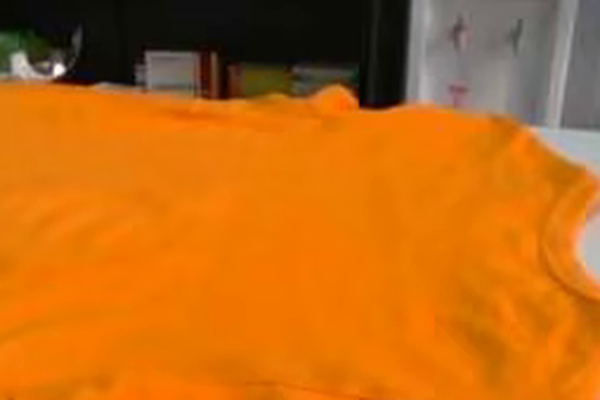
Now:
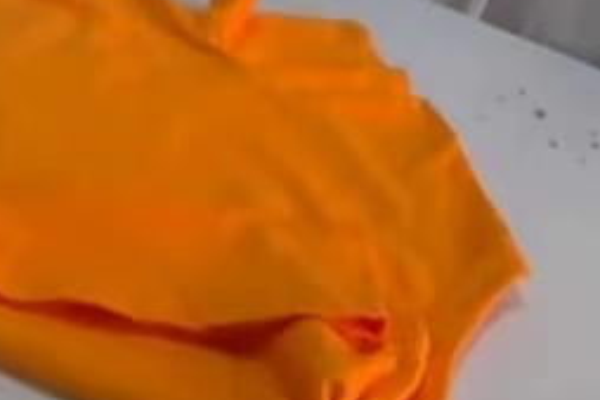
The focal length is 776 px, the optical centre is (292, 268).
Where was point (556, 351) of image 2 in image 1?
out of view
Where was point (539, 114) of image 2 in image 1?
out of view
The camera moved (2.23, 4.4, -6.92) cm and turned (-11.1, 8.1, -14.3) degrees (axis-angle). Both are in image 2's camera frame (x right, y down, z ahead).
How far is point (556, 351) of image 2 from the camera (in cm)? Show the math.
In image 1: out of view, so can't triangulate
Estimated depth: about 33.1 cm
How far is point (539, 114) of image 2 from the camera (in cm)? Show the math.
In image 1: out of view, so can't triangulate
Estimated depth: about 53.4 cm
